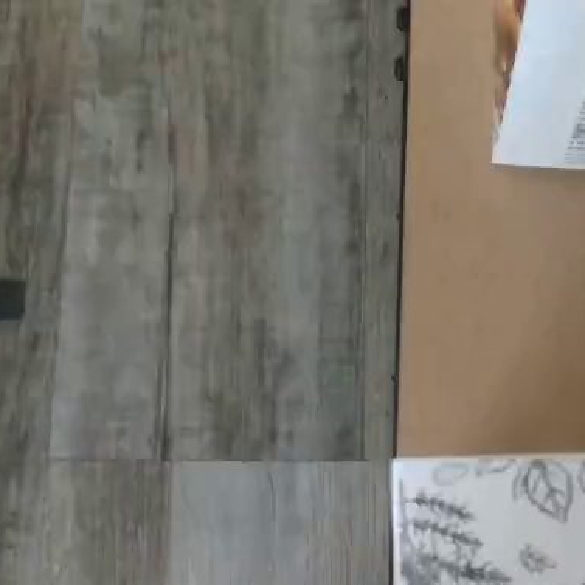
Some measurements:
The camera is 0.324 m above the tabletop.
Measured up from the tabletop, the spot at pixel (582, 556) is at 0.185 m.
